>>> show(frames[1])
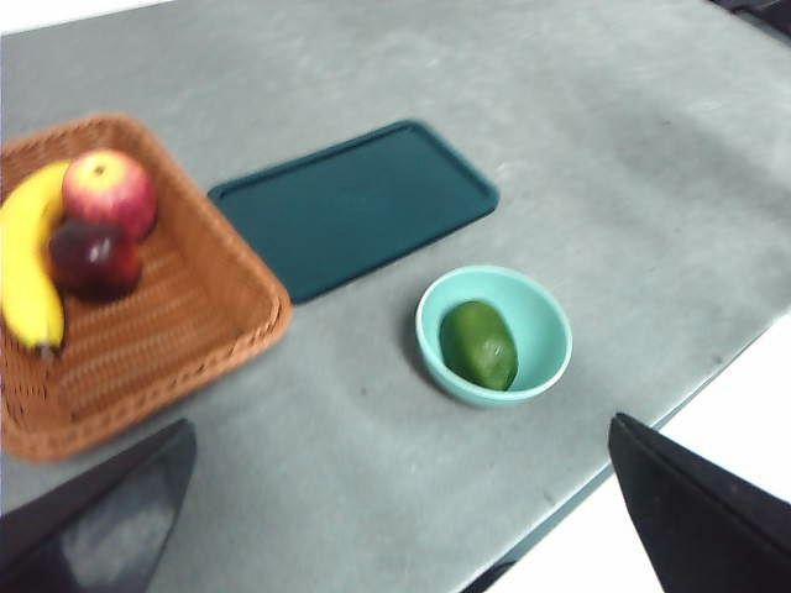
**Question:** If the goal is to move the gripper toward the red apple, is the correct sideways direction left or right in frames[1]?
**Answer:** Left

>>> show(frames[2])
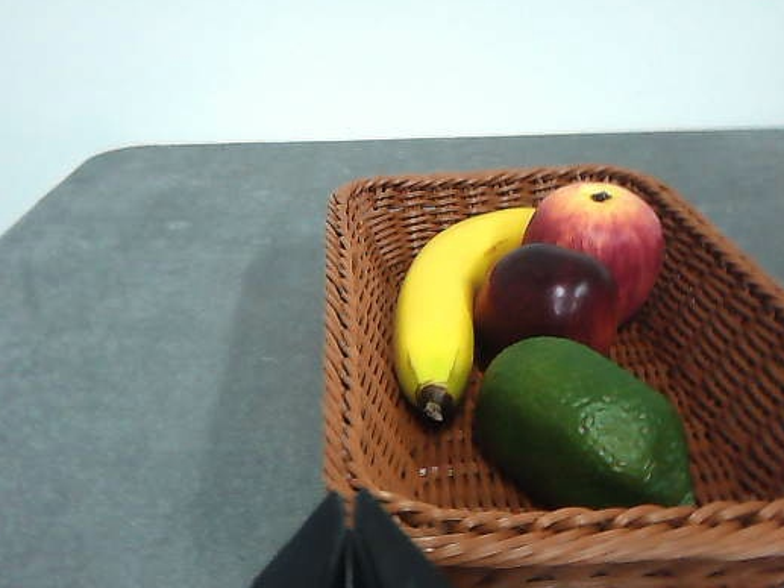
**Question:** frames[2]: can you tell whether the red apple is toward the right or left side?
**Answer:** Right

